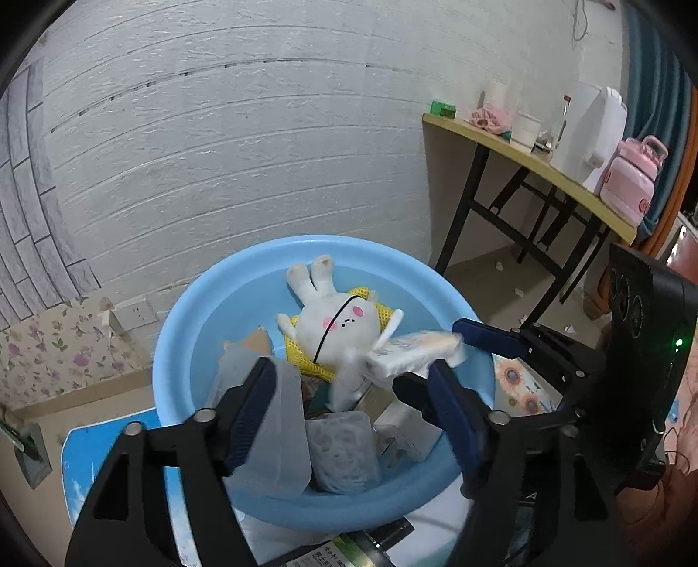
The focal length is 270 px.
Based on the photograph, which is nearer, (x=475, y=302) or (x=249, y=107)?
(x=249, y=107)

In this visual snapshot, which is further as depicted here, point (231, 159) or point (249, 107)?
point (231, 159)

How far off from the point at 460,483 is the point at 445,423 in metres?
0.172

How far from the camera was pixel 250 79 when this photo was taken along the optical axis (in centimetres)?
35.8

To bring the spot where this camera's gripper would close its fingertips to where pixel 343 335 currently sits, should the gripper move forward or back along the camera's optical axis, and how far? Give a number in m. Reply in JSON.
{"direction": "forward", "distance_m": 0.099}

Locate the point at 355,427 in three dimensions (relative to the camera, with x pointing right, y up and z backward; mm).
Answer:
(3, -84, -151)

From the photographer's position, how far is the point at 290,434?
0.131 metres

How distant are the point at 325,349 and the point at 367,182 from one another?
0.558 metres

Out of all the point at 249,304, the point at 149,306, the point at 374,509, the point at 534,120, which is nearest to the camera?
the point at 374,509

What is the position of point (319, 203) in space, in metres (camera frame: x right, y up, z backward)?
(-0.079, 0.220, -0.644)

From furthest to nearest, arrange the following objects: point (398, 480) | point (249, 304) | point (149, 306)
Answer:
point (149, 306), point (249, 304), point (398, 480)

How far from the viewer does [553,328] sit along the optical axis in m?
1.084

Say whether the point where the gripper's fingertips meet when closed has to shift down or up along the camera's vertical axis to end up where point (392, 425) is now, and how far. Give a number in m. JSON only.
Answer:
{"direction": "down", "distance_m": 0.044}

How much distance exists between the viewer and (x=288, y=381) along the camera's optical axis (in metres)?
0.177

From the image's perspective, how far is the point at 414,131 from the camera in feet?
2.015

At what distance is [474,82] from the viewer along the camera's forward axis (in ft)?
1.841

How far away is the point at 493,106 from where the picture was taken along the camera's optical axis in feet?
1.825

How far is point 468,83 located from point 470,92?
32mm

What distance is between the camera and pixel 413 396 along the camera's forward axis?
0.130m

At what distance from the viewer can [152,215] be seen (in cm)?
43.1

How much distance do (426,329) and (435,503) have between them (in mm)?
167

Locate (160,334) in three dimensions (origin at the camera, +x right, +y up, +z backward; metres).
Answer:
(-0.145, -0.033, -0.166)

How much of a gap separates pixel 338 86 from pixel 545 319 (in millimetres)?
1374

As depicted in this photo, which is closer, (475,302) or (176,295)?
(176,295)

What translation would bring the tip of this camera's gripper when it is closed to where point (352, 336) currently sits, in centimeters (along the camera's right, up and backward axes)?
(0.2, -0.4, -10.0)

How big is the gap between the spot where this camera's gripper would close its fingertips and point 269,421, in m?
0.058

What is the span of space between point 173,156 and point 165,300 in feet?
1.219
